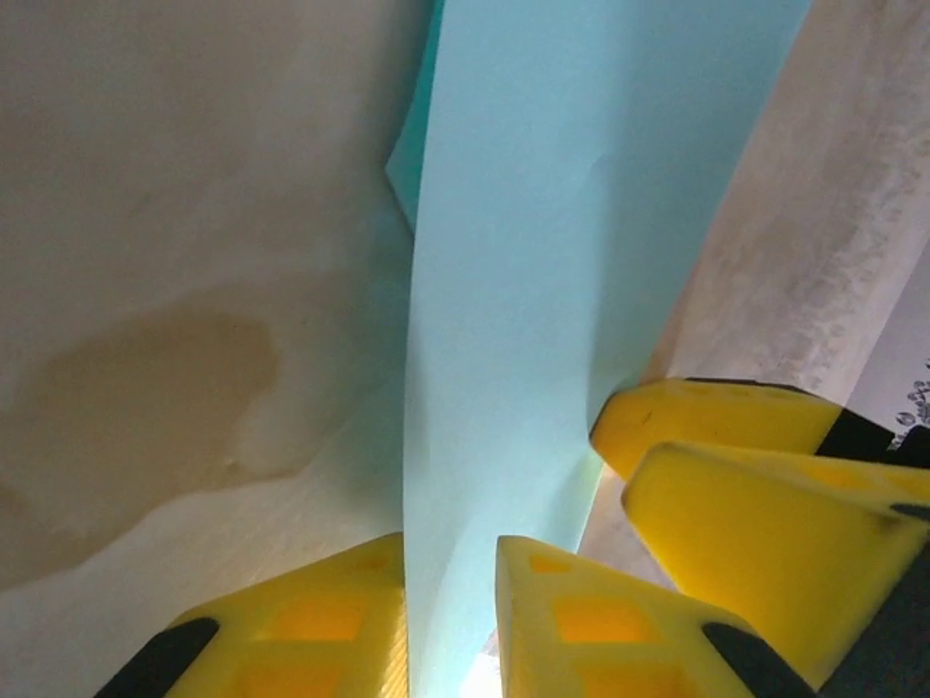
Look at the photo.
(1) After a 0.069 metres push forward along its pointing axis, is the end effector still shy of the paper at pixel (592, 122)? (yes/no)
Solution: No
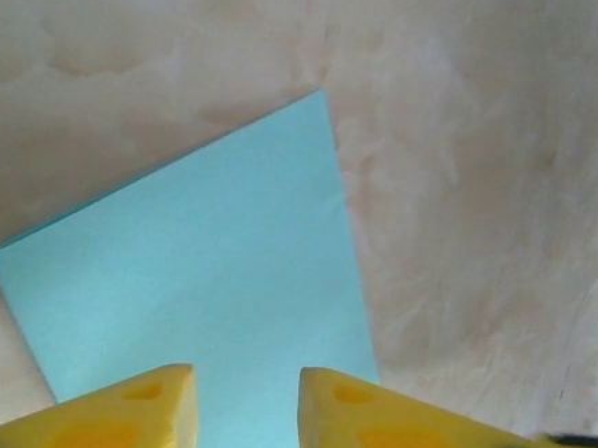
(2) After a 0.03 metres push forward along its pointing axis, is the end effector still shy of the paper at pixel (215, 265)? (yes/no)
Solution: Yes
